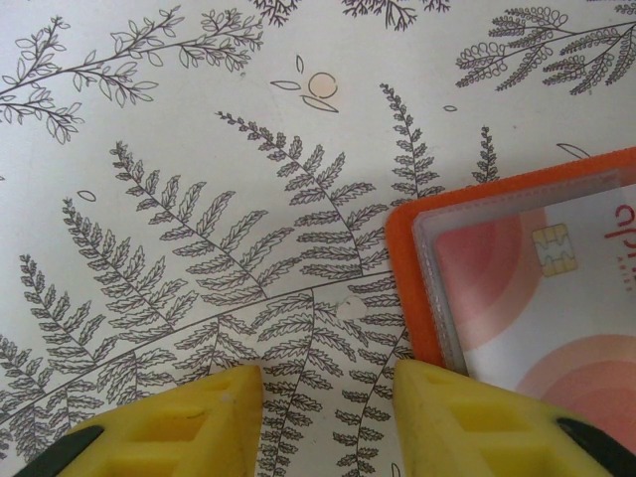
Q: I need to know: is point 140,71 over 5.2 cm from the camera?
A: Yes
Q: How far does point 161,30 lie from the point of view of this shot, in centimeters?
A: 10.4 cm
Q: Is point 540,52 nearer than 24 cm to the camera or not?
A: Yes
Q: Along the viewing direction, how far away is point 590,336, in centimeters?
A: 8.8 cm
